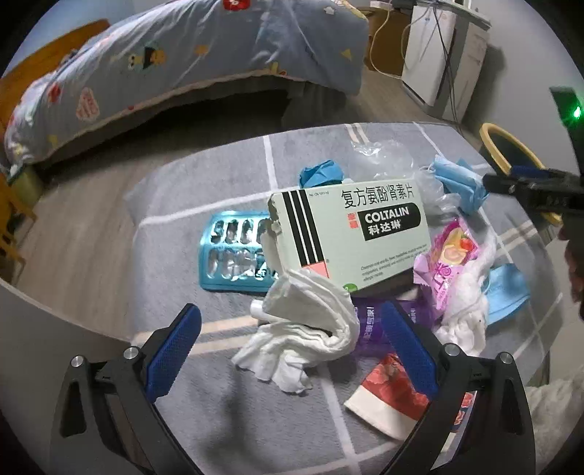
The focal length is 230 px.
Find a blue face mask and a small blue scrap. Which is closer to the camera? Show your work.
Blue face mask: pixel (457, 177), depth ~ 19.5 cm
Small blue scrap: pixel (327, 172), depth ~ 17.2 cm
Comparison: 17.2 < 19.5
Answer: small blue scrap
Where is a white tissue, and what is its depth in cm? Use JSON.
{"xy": [303, 297], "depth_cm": 11.1}
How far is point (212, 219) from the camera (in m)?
0.195
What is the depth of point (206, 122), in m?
0.723
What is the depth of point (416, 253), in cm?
15.7
